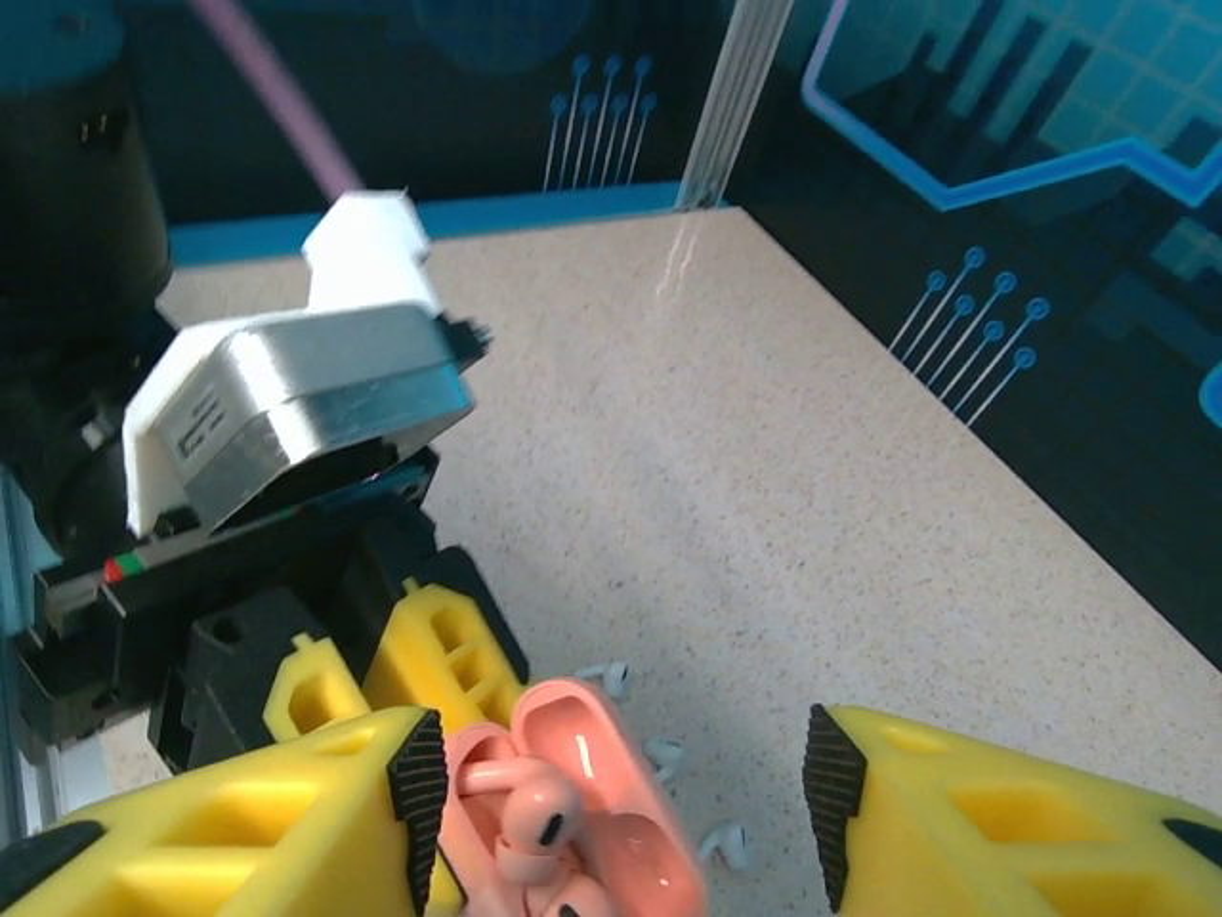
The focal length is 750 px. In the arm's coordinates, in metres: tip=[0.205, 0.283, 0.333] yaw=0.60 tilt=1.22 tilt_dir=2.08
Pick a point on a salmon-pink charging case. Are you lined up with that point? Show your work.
Salmon-pink charging case: at (638, 854)
Where the gripper would land if lowered straight down: (539, 884)
Offset right in the image ≈ 0.021 m
Offset up in the image ≈ 0.008 m
Image right, in the arm's axes = (cos(yaw), sin(yaw)) = (cos(0.60), sin(0.60)) = (0.825, 0.565)
Image up, in the arm's axes = (-sin(yaw), cos(yaw)) = (-0.565, 0.825)
Move = offset right × image right + offset up × image up = 0.021 × (0.825, 0.565) + 0.008 × (-0.565, 0.825) = (0.013, 0.018) m
Target = tip + move = (0.205, 0.283) + (0.013, 0.018) = (0.218, 0.301) m
Length of the move = √(0.013² + 0.018²) = 0.022 m
Lined up (within 0.02 m)? 0.022 ≥ 0.02, so no
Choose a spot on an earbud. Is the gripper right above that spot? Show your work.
Earbud: at (613, 677)
Where the gripper would land if lowered straight down: (539, 884)
Offset right in the image ≈ 0.072 m
Offset up in the image ≈ 0.171 m
Image right, in the arm's axes = (cos(yaw), sin(yaw)) = (cos(0.60), sin(0.60)) = (0.825, 0.565)
Image up, in the arm's axes = (-sin(yaw), cos(yaw)) = (-0.565, 0.825)
Move = offset right × image right + offset up × image up = 0.072 × (0.825, 0.565) + 0.171 × (-0.565, 0.825) = (-0.037, 0.182) m
Target = tip + move = (0.205, 0.283) + (-0.037, 0.182) = (0.168, 0.465) m
Length of the move = √((-0.037)² + 0.182²) = 0.186 m
Lined up (within 0.02 m)? 0.186 ≥ 0.02, so no
